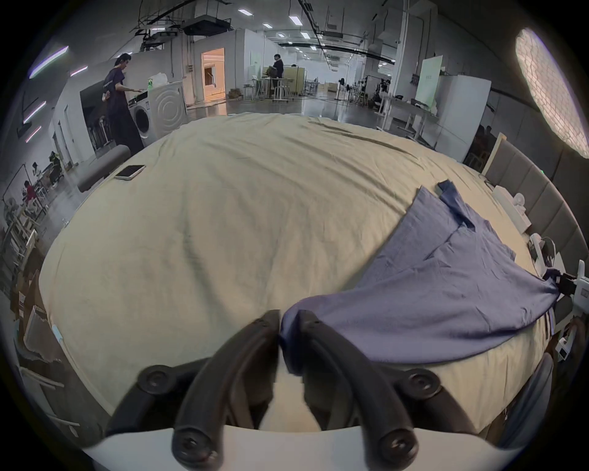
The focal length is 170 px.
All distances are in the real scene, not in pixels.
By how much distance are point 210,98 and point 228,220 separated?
7.697 metres

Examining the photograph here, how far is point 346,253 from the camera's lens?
216 mm

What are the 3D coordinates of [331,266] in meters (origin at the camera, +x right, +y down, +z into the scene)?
(0.044, 0.036, 0.203)

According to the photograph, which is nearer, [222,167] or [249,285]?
[249,285]

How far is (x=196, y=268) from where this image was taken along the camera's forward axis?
0.189 metres

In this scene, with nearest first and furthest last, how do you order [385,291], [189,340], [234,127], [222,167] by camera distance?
[189,340] < [385,291] < [222,167] < [234,127]

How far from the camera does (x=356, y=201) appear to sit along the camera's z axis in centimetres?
28.9

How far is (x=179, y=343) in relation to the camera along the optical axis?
0.426ft

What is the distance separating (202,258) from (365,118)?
14.955 feet

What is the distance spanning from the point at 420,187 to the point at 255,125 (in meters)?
0.614

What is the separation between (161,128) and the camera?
1.439m

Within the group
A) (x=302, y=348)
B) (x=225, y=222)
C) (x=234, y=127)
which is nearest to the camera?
(x=302, y=348)

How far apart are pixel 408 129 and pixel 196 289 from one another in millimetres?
5094

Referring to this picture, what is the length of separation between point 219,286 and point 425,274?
0.257 metres

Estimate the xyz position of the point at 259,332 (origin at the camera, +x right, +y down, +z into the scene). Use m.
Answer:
(-0.017, 0.048, 0.077)

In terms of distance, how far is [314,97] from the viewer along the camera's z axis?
184.11 inches

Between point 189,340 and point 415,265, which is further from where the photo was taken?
point 415,265

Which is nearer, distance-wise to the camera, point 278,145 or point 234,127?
point 278,145

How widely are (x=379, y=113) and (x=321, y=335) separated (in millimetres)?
6381

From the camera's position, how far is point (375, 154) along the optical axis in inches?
18.28

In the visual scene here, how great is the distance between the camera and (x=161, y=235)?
21.6 centimetres

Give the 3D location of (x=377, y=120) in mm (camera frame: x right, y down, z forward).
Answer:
(2024, -2830, 3352)

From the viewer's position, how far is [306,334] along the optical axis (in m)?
0.076
